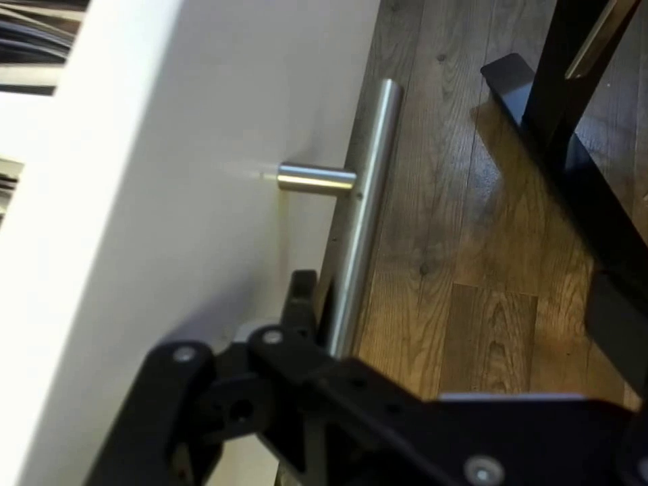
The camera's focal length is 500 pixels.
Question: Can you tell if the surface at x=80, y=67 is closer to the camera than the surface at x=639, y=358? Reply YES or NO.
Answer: YES

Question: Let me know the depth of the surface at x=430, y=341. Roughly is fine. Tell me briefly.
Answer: The surface at x=430, y=341 sits 89 cm from the camera.

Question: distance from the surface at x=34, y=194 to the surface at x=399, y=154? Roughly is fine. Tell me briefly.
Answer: Taking depth into account, the surface at x=34, y=194 and the surface at x=399, y=154 are 95 cm apart.

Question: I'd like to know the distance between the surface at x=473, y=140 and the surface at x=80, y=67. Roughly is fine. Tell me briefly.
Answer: The surface at x=80, y=67 lies at a distance from the surface at x=473, y=140 of about 97 cm.

